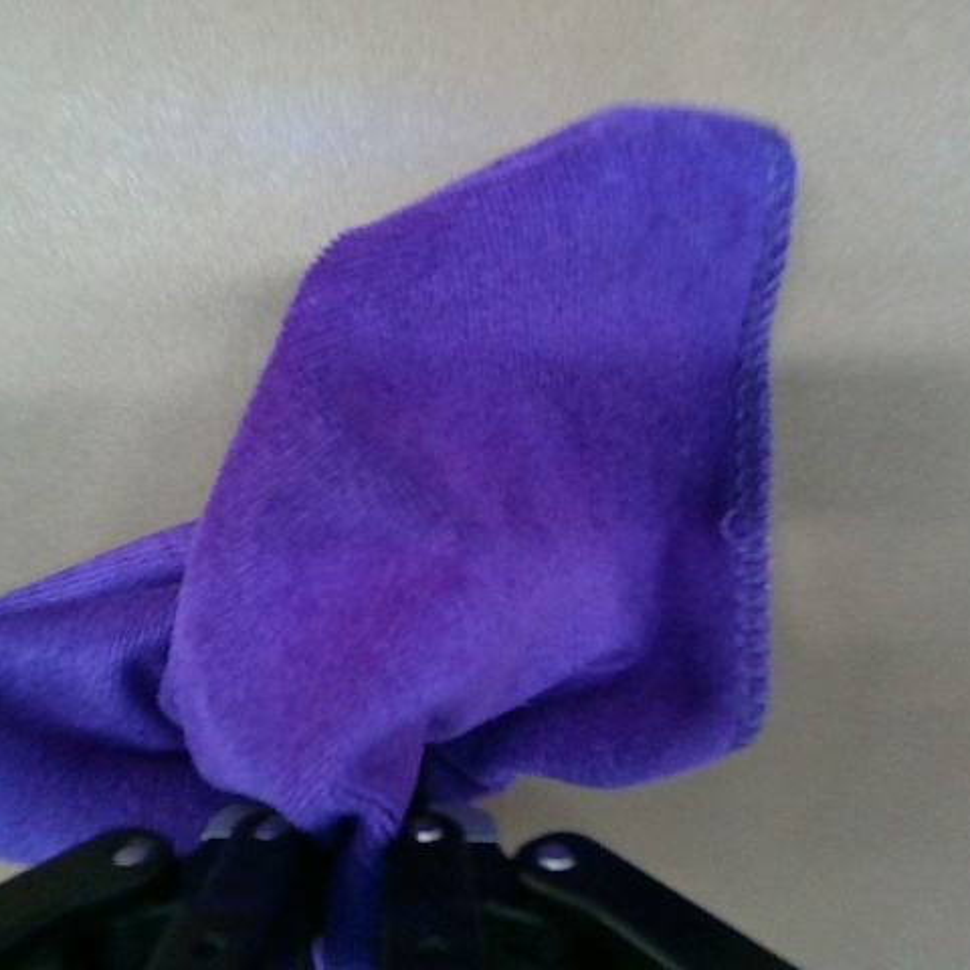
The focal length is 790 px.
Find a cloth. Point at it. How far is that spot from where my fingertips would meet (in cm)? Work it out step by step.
Where the fingertips would meet: at (371, 773), depth ≈ 16.4 cm
Cloth: at (457, 568), depth ≈ 13.2 cm
Forward = object depth - fingertip depth = 13.2 - 16.4 = -3.2 cm
Right of the fingertips ≈ 1.7 cm
Down from the fingertips ≈ -4.6 cm
Straight-line distance = √(forward² + right² + down²) = √((-3.2)² + 1.7² + (-4.6)²) = 5.9 cm
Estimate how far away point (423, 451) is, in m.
0.134
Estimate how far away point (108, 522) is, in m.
0.158
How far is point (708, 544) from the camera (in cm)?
14.3
